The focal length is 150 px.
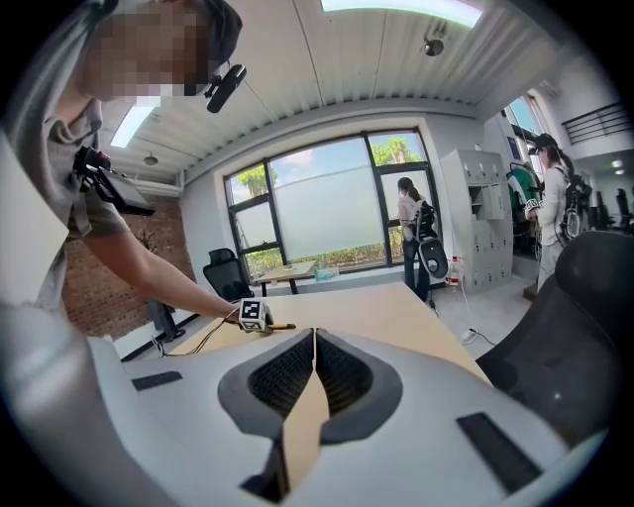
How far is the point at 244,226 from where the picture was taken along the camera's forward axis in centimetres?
268.5

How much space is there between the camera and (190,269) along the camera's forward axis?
2615 millimetres

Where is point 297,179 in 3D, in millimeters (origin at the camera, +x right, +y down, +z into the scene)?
(-277, -1256, 2345)

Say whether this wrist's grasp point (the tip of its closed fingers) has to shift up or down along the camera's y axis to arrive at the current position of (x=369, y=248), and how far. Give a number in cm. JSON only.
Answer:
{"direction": "up", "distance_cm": 16.3}

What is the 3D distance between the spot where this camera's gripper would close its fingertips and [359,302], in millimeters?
594

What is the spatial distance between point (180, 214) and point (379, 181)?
12.620 feet

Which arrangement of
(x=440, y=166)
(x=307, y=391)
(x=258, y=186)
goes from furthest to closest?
(x=258, y=186) > (x=440, y=166) > (x=307, y=391)

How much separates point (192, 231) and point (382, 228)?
3.531 m

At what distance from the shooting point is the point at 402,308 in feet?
1.680

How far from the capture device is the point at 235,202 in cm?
262.4

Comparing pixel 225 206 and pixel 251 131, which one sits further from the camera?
pixel 225 206

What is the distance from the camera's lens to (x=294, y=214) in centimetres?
245.7

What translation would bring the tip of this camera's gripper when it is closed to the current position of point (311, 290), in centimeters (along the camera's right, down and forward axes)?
(-3.6, 50.6, 219.5)

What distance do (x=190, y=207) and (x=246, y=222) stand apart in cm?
126.5

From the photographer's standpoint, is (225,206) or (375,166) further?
(225,206)

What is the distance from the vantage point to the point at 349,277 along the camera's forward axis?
7.319 ft

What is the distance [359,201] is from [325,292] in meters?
1.875

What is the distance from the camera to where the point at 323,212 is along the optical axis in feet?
7.780

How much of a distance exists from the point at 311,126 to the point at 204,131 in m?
1.570

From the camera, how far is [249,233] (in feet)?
8.843

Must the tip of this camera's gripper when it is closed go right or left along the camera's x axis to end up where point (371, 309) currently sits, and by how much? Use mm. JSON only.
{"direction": "right", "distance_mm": 240}

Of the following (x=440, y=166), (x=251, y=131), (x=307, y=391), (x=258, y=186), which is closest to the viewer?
(x=307, y=391)

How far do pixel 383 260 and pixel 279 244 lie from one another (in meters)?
1.774

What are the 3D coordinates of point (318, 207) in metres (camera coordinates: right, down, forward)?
(0.068, -0.771, 2.371)

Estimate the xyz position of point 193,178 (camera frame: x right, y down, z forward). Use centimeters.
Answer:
(-233.5, -147.8, 226.4)

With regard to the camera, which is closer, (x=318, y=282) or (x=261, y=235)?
(x=318, y=282)

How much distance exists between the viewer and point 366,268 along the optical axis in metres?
2.383
